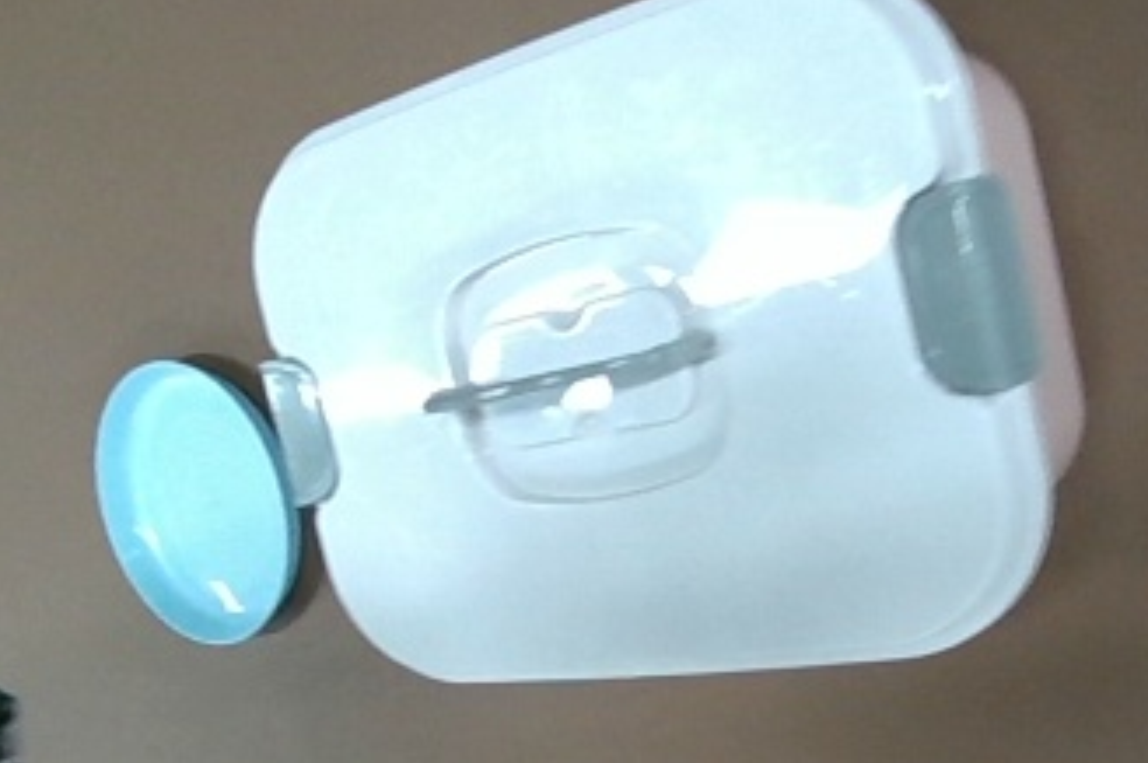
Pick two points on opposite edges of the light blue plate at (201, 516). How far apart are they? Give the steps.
True size ≈ 18.4 cm
Edges: (155, 362), (235, 641)
Size in pixels = √((235 - 155)² + (641 - 362)²) = 290 px
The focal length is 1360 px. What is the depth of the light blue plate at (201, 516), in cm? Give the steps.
Depth = focal length × true size / size in pixels = 1360 × 18.4 / 290 = 86.3 cm
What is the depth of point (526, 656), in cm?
55.3
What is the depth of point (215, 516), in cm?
85.7
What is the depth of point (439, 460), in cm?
55.4
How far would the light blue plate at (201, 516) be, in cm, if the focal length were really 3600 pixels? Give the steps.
Depth = focal length × true size / size in pixels = 3600 × 18.4 / 290 = 228.4 cm
